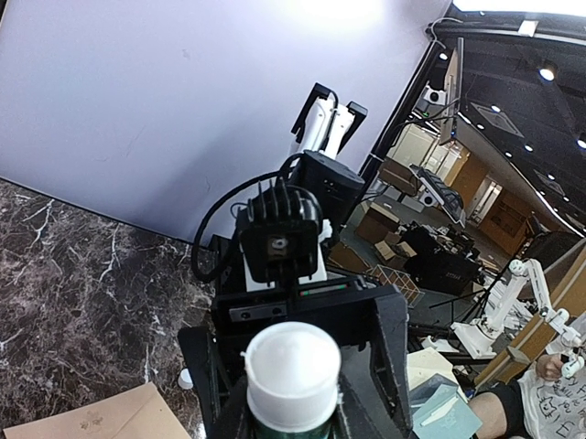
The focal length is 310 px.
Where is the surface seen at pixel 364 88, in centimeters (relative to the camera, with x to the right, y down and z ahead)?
(18.8, -31.3, 68.2)

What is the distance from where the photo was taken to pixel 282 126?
69.4 cm

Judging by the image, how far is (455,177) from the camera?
4379 millimetres

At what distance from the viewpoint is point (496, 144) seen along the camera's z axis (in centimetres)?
469.5

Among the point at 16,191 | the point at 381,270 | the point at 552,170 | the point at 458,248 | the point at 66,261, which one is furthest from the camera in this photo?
the point at 552,170

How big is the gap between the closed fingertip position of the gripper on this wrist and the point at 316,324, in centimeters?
9.3

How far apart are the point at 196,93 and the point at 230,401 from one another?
657 mm

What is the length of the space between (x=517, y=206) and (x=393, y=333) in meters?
5.58

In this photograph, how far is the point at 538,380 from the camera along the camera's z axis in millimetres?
696

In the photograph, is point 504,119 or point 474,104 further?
point 474,104

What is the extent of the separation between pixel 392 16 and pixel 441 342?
90.9 centimetres

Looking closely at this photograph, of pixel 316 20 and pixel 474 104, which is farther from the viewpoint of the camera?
pixel 474 104

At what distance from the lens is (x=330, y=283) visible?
0.654 ft

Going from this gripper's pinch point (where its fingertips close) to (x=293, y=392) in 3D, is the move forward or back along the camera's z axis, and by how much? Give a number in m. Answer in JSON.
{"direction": "back", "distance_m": 0.033}

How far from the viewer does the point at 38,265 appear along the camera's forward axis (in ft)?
1.39

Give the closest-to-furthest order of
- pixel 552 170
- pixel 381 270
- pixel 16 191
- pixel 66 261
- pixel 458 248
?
pixel 66 261, pixel 16 191, pixel 381 270, pixel 458 248, pixel 552 170

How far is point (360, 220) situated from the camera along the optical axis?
11.953ft

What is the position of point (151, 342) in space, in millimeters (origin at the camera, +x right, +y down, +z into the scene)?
(-207, 188, 432)

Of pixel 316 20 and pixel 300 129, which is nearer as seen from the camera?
pixel 300 129

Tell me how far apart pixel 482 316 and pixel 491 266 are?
3818mm

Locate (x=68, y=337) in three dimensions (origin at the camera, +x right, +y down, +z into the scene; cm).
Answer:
(-31.0, 16.7, 35.4)

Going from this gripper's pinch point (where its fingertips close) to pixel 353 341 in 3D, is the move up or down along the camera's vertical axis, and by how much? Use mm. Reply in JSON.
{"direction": "down", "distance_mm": 27}

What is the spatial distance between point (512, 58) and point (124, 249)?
13.642 ft

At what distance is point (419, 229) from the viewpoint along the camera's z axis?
3.51 m

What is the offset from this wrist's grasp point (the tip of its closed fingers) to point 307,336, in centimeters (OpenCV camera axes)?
(0.2, -2.8, -2.5)

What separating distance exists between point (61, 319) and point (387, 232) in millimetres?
3615

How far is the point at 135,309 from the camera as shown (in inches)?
18.58
